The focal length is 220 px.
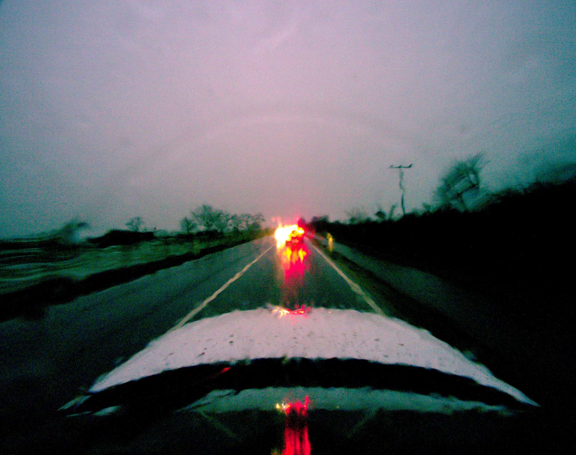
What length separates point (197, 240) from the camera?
13486 mm

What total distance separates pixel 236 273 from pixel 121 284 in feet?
11.3

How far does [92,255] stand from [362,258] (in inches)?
1165

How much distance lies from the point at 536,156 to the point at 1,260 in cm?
4012

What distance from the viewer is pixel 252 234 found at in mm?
46776

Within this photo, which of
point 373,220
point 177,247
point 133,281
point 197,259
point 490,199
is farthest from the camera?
point 177,247

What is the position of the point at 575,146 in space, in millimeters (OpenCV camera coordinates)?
(6368, -1755, 4838)

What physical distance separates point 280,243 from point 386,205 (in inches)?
385

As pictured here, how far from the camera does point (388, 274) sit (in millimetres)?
7406

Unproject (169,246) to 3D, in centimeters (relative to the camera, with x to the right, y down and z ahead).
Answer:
(-922, 146, 1617)

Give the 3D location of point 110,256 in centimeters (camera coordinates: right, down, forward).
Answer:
(-1938, 316, 2300)

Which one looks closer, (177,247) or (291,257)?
(291,257)

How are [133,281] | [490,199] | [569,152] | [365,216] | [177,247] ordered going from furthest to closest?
[177,247] → [365,216] → [490,199] → [133,281] → [569,152]

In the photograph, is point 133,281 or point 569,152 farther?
point 133,281

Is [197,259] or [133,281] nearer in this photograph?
[133,281]

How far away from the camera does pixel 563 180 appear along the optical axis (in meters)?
5.32

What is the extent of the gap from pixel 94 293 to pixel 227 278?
340cm

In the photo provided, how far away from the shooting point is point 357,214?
77.8ft

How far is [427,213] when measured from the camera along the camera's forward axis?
47.6 m

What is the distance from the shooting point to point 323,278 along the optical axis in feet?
21.1

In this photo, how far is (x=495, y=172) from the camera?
22.1 ft

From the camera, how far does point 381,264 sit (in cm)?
917

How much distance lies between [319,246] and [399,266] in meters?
8.53
